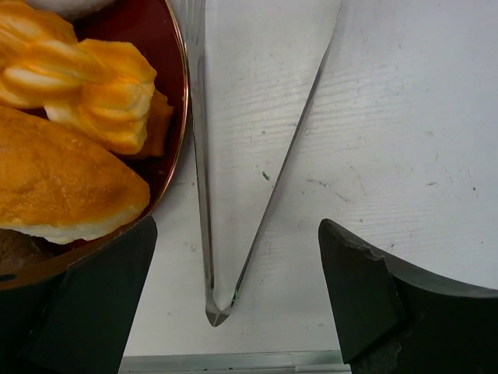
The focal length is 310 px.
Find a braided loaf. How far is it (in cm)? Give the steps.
Position in the image: (92, 85)
Edges: (52, 120), (85, 40)
Size in the image = √((85 − 52)² + (120 − 40)²) = 87 px
Physical size ≈ 5.5 cm
Depth = focal length × physical size / size in the image = 310 × 5.5 / 87 = 19.6 cm
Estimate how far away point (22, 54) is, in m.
0.18
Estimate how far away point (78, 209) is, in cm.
18.5
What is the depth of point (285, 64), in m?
0.23
